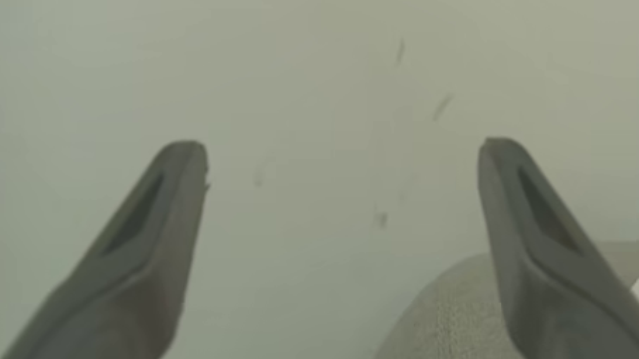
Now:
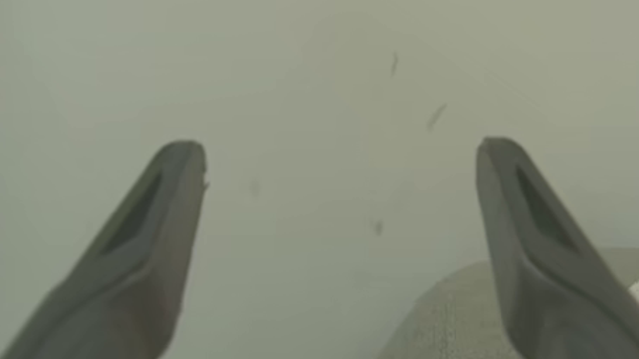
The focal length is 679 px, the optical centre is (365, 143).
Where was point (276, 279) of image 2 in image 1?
[277, 272]
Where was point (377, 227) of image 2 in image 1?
[381, 219]
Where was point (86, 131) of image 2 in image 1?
[85, 117]
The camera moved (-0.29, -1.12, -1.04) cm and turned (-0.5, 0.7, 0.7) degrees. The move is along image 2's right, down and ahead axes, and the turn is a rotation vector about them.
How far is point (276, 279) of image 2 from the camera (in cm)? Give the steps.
In image 1: (277, 272)
Lens distortion: small
Corrected for the turn = (277, 272) rotated by (0.5, -0.7, -0.7) degrees = (270, 267)
Shift in y = 267 - 279 = -12 px
Pixels from centre = 267 - 143 = 124 px
Depth = (focal length * move down - pixels from centre * move ahead) / shift = (679 * (-1.12) - 124 * (-1.04)) / (-12) = (-760.48 - (-128.96)) / (-12) = -631.52 / (-12) = 52.6 cm
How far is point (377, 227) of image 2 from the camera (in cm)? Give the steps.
In image 1: (381, 219)
Lens distortion: small
Corrected for the turn = (381, 219) rotated by (0.5, -0.7, -0.7) degrees = (374, 213)
Shift in y = 213 - 227 = -14 px
Pixels from centre = 213 - 143 = 70 px
Depth = (focal length * move down - pixels from centre * move ahead) / shift = (679 * (-1.12) - 70 * (-1.04)) / (-14) = (-760.48 - (-72.8)) / (-14) = -687.68 / (-14) = 49.1 cm
